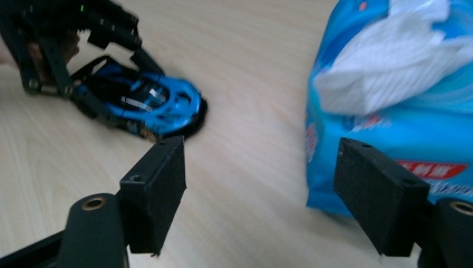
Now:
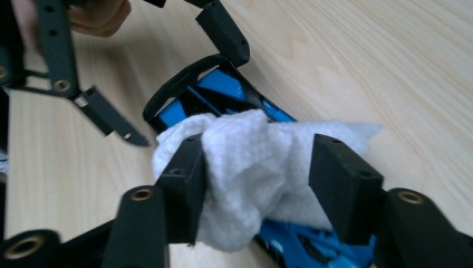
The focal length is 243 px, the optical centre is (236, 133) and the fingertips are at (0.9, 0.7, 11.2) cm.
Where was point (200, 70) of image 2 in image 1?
[93, 62]
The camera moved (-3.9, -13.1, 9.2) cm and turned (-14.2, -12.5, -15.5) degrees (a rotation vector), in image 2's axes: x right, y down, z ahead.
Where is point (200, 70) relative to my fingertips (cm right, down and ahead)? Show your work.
Same point in image 1: (93, 62)
Lens distortion: small
With the camera's turn undone = (93, 62) rotated by (14.2, 12.5, 15.5) degrees = (176, -30)
Parallax in y = -30 − 70 = -100 px
Pixels from centre = -30 − 133 = -163 px
Depth = (focal length × move down − pixels from centre × move ahead) ÷ parallax = (243 × (-13.1) − (-163) × 9.2) ÷ (-100) = (-3183.3 − (-1499.6)) ÷ (-100) = -1683.7 ÷ (-100) = 16.8 cm
Right of the camera = (x − centre x) × depth ÷ focal length = (200 − 236) × 16.8 ÷ 243 = -2.5 cm
Down from the camera = (y − centre y) × depth ÷ focal length = (70 − 133) × 16.8 ÷ 243 = -4.4 cm
From the fingertips = (right, down, depth) − fingertips = (-2.5, -4.4, 16.8) − (0.9, 0.7, 11.2) = (-3.4, -5.1, 5.6) cm
Would closing now pinch that exact spot? no
